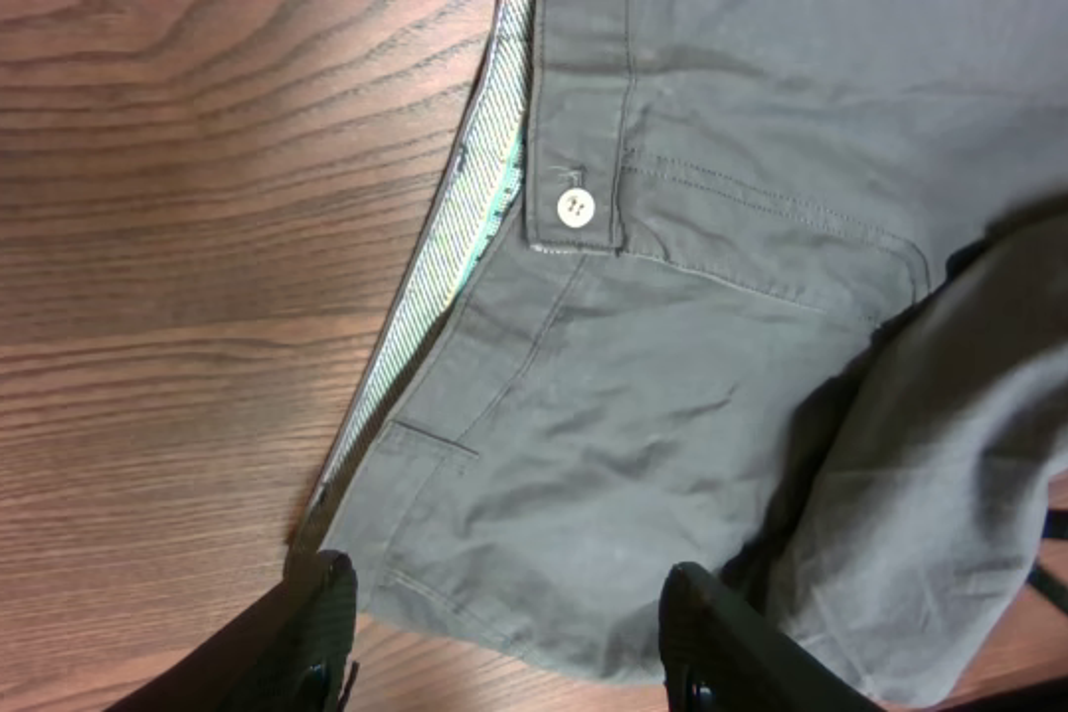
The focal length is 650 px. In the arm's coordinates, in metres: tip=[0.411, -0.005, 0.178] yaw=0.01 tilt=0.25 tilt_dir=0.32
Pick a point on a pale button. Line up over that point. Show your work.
Pale button: at (574, 200)
Going straight down, the gripper lands at: (404, 275)
Offset right in the picture ≈ 0.071 m
Offset up in the picture ≈ 0.028 m
Picture right, in the arm's axes = (cos(yaw), sin(yaw)) = (cos(0.01), sin(0.01)) = (1.000, 0.010)
Picture up, in the arm's axes = (-sin(yaw), cos(yaw)) = (-0.010, 1.000)
Move = offset right · picture right + offset up · picture up = 0.071 · (1.000, 0.010) + 0.028 · (-0.010, 1.000) = (0.071, 0.029) m
Goal = tip + move = (0.411, -0.005) + (0.071, 0.029) = (0.482, 0.024) m
Length of the move = √(0.071² + 0.029²) = 0.077 m
Lined up already (within 0.02 m)? 0.077 ≥ 0.02, so no
